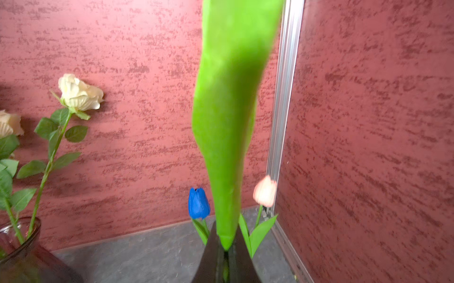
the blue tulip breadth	3.0 cm.
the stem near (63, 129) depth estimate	30.9 cm.
